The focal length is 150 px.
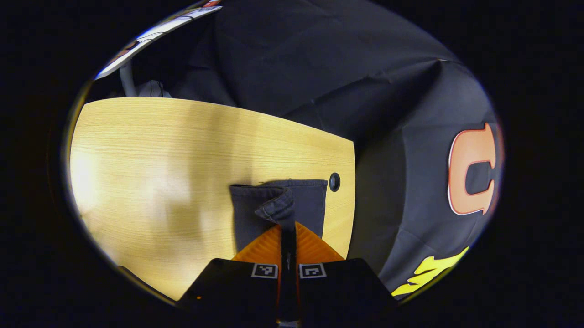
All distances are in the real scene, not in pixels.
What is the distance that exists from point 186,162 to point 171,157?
0.082 feet

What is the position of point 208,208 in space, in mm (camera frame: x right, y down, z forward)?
(-124, 74, 185)

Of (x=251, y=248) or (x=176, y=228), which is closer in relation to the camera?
(x=251, y=248)

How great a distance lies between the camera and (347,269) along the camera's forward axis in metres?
0.057

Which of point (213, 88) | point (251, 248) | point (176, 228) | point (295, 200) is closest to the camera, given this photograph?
point (251, 248)

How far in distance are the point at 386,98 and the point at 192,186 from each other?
0.618 m

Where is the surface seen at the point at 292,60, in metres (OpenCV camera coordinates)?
(0.004, -0.460, 0.429)

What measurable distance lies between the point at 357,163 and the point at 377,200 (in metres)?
0.172

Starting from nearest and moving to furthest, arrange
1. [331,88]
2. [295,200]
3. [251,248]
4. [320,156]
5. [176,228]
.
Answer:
[251,248] < [176,228] < [295,200] < [320,156] < [331,88]

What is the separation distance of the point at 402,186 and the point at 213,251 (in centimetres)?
51.5

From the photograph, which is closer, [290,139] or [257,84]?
[290,139]

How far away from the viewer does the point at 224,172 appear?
0.208 meters

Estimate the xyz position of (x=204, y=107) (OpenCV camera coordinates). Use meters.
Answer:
(-0.139, -0.105, 0.187)

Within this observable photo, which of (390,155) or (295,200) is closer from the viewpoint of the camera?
(295,200)

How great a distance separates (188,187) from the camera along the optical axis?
0.550ft

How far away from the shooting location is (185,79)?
21.32 inches

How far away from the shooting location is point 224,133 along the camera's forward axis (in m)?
0.210

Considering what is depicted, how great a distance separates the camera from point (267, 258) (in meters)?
0.079

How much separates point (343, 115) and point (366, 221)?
48.4cm

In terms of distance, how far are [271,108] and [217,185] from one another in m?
0.575

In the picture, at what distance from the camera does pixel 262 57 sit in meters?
0.442

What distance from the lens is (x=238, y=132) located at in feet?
0.745

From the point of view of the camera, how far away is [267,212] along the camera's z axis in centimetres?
13.8
